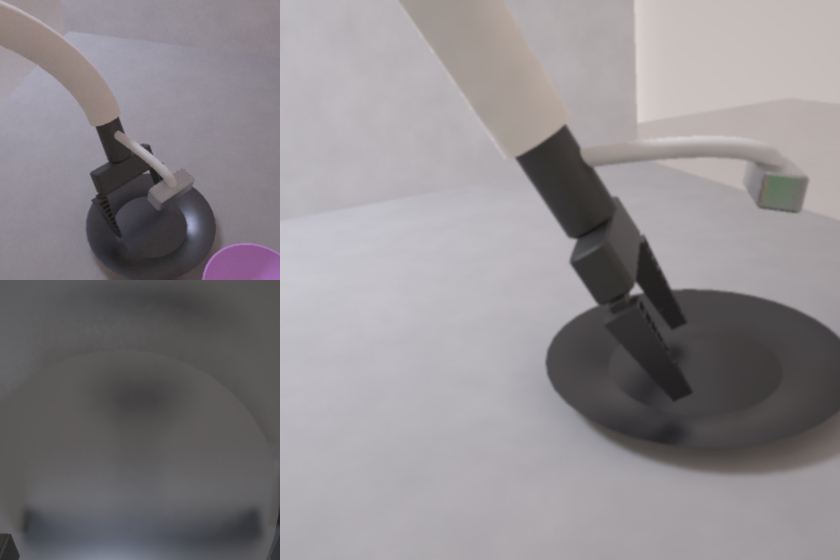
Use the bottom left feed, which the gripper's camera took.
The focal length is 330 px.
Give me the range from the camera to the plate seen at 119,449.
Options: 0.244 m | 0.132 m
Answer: 0.132 m
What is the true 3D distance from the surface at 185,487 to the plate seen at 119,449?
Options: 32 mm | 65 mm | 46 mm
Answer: 32 mm
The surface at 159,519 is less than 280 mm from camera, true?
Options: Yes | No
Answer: Yes
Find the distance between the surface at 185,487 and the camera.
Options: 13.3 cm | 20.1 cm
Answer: 13.3 cm
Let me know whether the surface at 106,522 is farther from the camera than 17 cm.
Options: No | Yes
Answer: No
